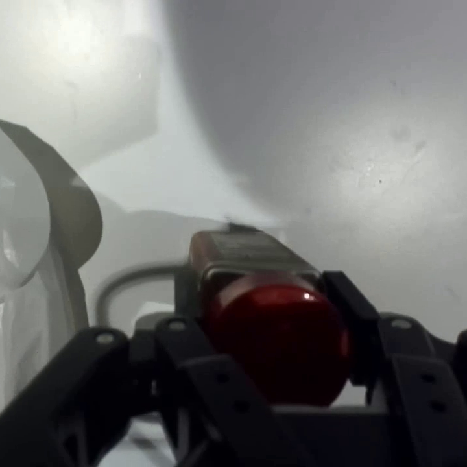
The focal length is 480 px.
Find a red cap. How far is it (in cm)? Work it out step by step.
Pixel: (274, 326)
Endpoints: (231, 283), (340, 391)
Apparent size = √((340 − 231)² + (391 − 283)²) = 153 px
Actual size ≈ 4.4 cm
Depth = focal length × actual size / apparent size = 480 × 4.4 / 153 = 13.8 cm
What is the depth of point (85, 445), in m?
0.10
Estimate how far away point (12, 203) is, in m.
0.20
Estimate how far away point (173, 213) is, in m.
0.24
